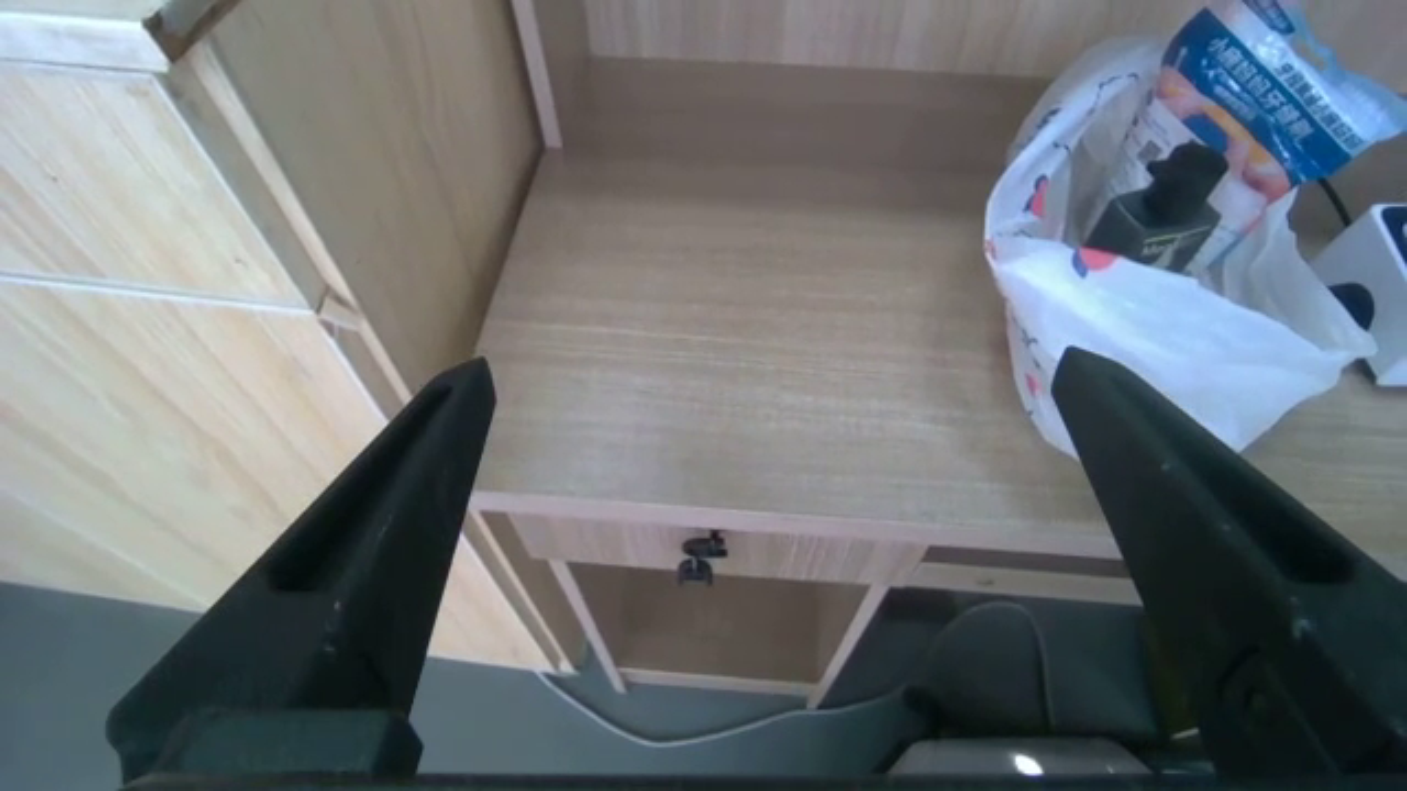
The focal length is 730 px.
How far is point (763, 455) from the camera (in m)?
0.441
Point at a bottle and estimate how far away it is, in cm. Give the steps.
Pixel: (1155, 227)
Opposite edges: (1139, 190), (1206, 237)
Apparent size = sqrt((1206 - 1139)^2 + (237 - 190)^2) = 82 px
Physical size: about 4.9 cm
Depth = focal length * physical size / apparent size = 730 * 4.9 / 82 = 43.6 cm
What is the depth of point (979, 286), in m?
0.524
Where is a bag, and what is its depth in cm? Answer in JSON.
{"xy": [1238, 339], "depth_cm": 36.5}
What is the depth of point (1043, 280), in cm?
39.0
